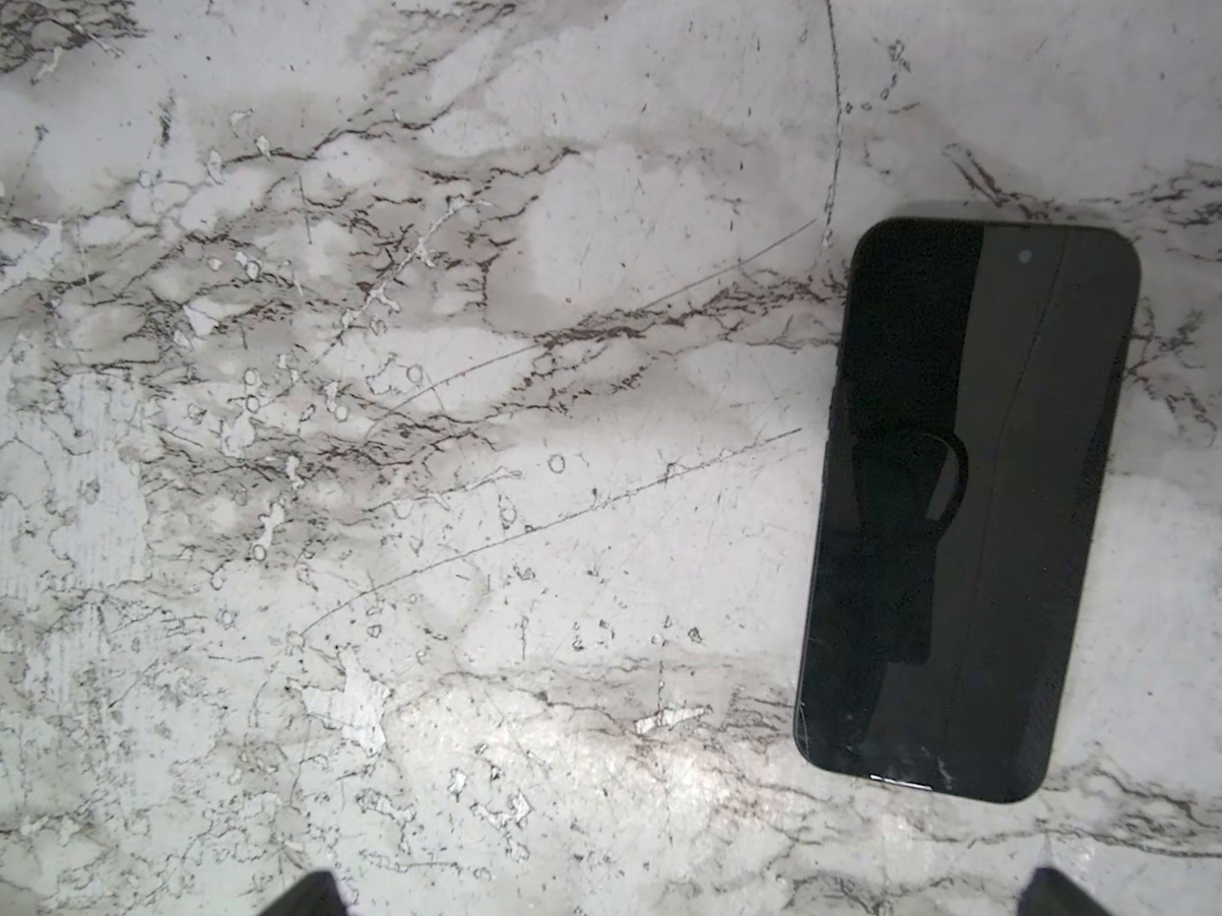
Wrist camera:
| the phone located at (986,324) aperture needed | 7 cm |
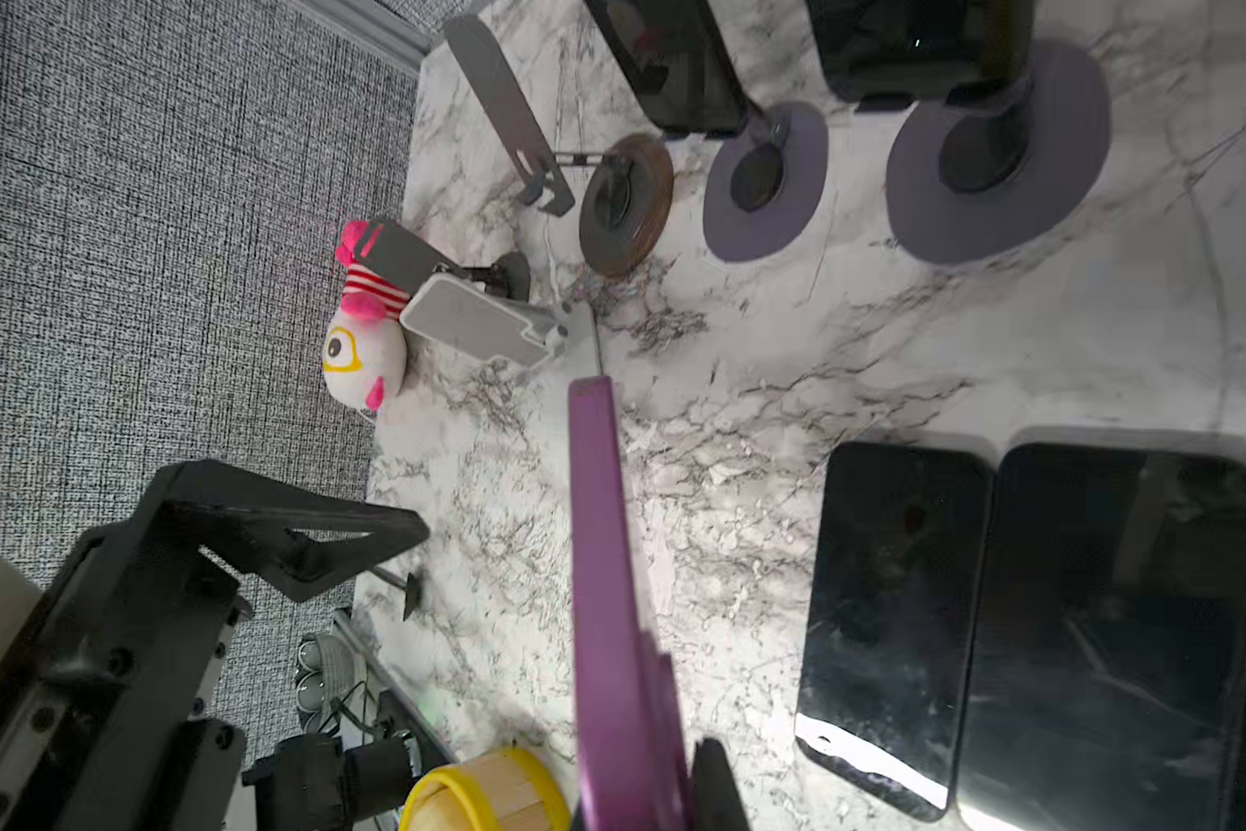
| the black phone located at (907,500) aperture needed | 7 cm |
